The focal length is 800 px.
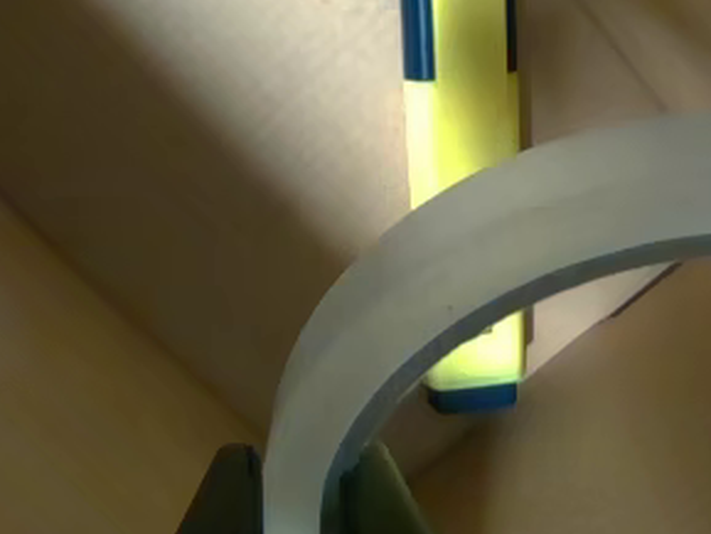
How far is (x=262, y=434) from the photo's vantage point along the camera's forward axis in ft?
0.701

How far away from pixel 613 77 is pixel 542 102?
0.059 ft

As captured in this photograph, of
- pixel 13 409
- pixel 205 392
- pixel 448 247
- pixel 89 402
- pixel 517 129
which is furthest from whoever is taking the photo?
pixel 205 392

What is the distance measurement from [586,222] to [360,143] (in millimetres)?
114

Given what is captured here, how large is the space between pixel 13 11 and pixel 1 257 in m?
0.054

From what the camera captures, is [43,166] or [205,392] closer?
[43,166]

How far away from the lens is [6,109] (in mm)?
174

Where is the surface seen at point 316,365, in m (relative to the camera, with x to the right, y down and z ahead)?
(-0.004, 0.010, 0.087)

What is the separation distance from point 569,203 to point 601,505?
0.113m

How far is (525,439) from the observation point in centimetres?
19.9

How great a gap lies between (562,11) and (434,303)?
127 mm

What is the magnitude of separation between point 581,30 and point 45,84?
0.409ft

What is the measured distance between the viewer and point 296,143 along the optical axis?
18.6 cm

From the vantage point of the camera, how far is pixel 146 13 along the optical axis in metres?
0.171

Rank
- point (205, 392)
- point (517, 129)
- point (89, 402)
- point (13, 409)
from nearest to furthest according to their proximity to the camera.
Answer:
point (13, 409), point (89, 402), point (517, 129), point (205, 392)

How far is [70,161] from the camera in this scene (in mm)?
180

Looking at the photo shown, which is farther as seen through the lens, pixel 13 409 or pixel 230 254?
pixel 230 254

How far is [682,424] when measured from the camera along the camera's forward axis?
0.576ft

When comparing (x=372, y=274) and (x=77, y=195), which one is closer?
(x=372, y=274)

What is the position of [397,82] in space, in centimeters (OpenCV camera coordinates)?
(0.9, -4.3, 18.4)

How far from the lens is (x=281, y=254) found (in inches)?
7.69

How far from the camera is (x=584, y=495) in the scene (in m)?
0.176

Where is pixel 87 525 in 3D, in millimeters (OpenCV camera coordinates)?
(-45, 43, 133)
